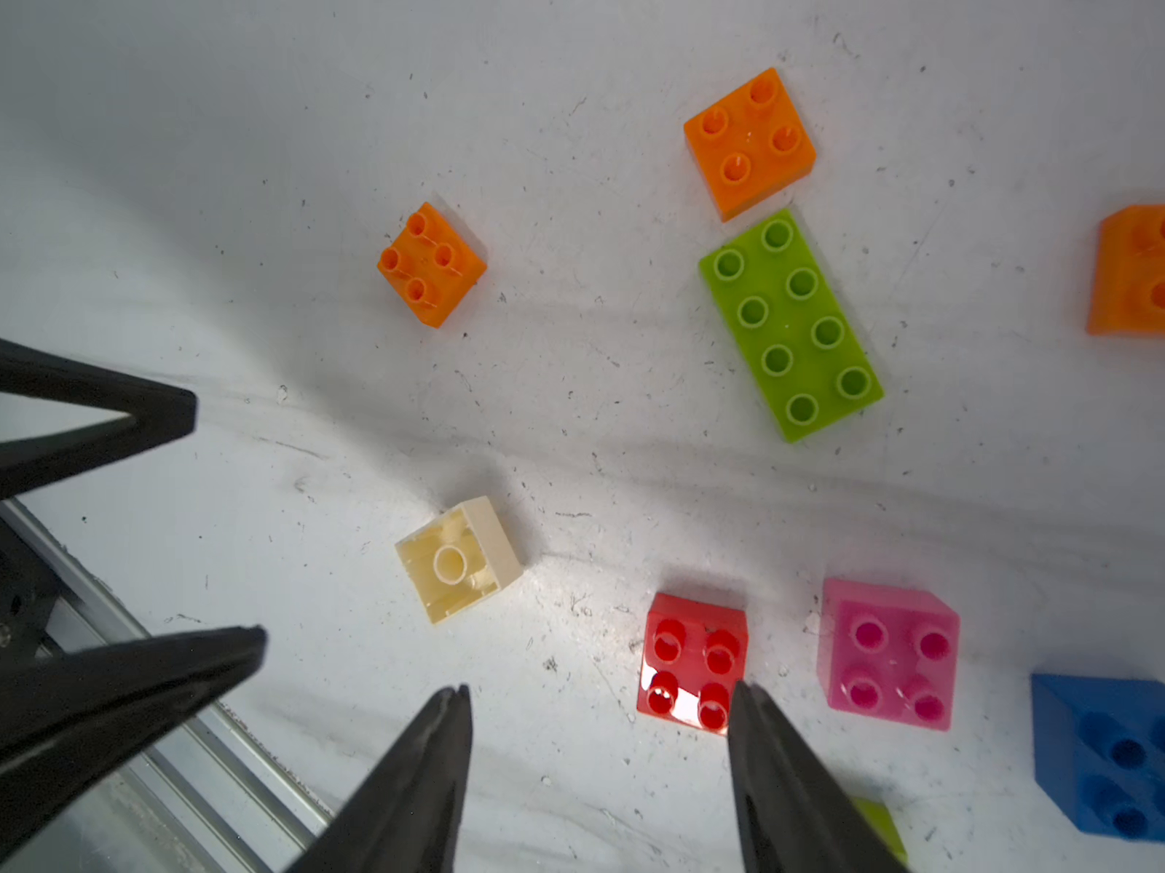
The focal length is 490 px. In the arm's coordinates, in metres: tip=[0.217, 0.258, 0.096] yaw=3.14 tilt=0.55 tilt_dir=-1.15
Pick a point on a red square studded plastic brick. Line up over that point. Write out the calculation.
Red square studded plastic brick: pixel (690, 656)
Where the gripper would land: (652, 611)
Offset right in the picture ≈ 0.012 m
Offset up in the picture ≈ -0.012 m
Picture right, in the arm's axes = (cos(yaw), sin(yaw)) = (cos(3.14), sin(3.14)) = (-1.000, 0.002)
Picture up, in the arm's axes = (-sin(yaw), cos(yaw)) = (-0.002, -1.000)
Move = offset right × picture right + offset up × picture up = 0.012 × (-1.000, 0.002) + (-0.012) × (-0.002, -1.000) = (-0.012, 0.012) m
Target = tip + move = (0.217, 0.258) + (-0.012, 0.012) = (0.205, 0.270) m
Distance to move = √((-0.012)² + 0.012²) = 0.017 m
Lined up to begin with (within 0.02 m)? 0.017 < 0.02, so yes
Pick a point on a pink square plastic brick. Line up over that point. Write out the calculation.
Pink square plastic brick: pixel (890, 654)
Where the gripper would land: (652, 611)
Offset right in the picture ≈ 0.068 m
Offset up in the picture ≈ -0.005 m
Picture right, in the arm's axes = (cos(yaw), sin(yaw)) = (cos(3.14), sin(3.14)) = (-1.000, 0.002)
Picture up, in the arm's axes = (-sin(yaw), cos(yaw)) = (-0.002, -1.000)
Move = offset right × picture right + offset up × picture up = 0.068 × (-1.000, 0.002) + (-0.005) × (-0.002, -1.000) = (-0.068, 0.005) m
Target = tip + move = (0.217, 0.258) + (-0.068, 0.005) = (0.149, 0.263) m
Distance to move = √((-0.068)² + 0.005²) = 0.068 m
Lined up to begin with (within 0.02 m)? 0.068 ≥ 0.02, so no
